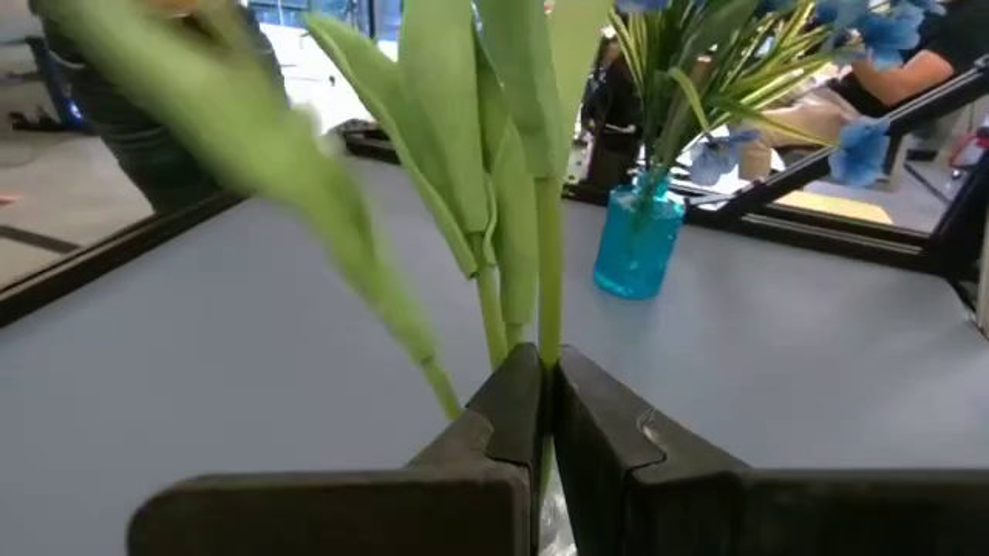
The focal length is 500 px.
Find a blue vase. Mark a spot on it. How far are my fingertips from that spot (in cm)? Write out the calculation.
Where the fingertips would meet: at (545, 370), depth ≈ 11.0 cm
Blue vase: at (643, 223), depth ≈ 40.7 cm
Ahead = object depth - fingertip depth = 40.7 - 11.0 = 29.7 cm
Right of the fingertips ≈ 10.7 cm
Down from the fingertips ≈ -6.7 cm
Total distance = sqrt(ahead^2 + right^2 + down^2) = sqrt(29.7^2 + 10.7^2 + (-6.7)^2) = 32.3 cm
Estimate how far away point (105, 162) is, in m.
2.46
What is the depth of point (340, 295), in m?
0.41
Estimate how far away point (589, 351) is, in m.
0.38
